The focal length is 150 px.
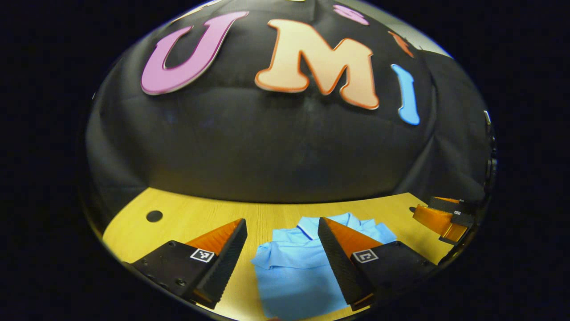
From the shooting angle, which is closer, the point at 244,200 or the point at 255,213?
the point at 255,213

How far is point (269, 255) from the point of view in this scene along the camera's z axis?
206 millimetres

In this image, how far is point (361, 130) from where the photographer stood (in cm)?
33.0

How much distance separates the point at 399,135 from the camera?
0.350 meters

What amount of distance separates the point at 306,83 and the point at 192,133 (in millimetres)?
289

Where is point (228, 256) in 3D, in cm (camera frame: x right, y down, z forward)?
(-4.1, 7.8, 7.6)

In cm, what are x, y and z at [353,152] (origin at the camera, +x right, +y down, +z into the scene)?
(18.6, -2.9, 35.3)

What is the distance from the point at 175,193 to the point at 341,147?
50.5 cm

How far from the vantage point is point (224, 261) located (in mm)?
67

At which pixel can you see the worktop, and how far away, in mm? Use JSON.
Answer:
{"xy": [191, 218], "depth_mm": 260}

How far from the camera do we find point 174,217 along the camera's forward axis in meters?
0.240

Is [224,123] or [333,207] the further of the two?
[333,207]

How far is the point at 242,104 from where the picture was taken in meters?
0.270

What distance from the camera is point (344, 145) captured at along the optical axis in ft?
1.116

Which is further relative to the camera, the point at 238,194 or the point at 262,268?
the point at 238,194

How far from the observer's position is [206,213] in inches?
11.40

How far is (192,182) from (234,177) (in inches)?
5.10

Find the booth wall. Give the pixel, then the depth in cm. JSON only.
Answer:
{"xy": [267, 152], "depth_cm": 32.1}

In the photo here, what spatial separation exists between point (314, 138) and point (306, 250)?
27.5 cm
